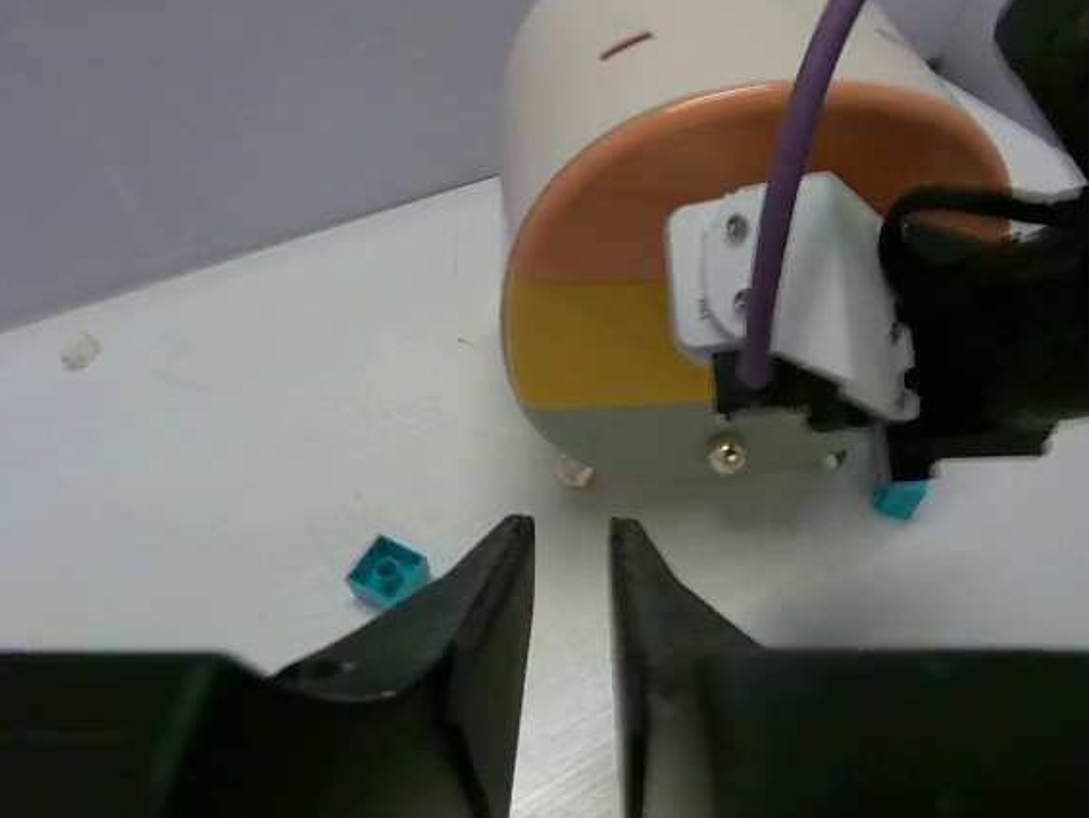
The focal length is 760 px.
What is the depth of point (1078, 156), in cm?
15.6
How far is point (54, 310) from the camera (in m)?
0.542
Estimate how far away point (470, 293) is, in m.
0.563
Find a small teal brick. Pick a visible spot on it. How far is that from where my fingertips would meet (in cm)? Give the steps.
Where the fingertips would meet: pixel (570, 535), depth ≈ 14.9 cm
Small teal brick: pixel (391, 572), depth ≈ 41.1 cm
Ahead = object depth − fingertip depth = 41.1 − 14.9 = 26.2 cm
Right of the fingertips ≈ -10.7 cm
Down from the fingertips ≈ 5.0 cm
Straight-line distance = √(ahead² + right² + down²) = √(26.2² + (-10.7)² + 5.0²) = 28.7 cm
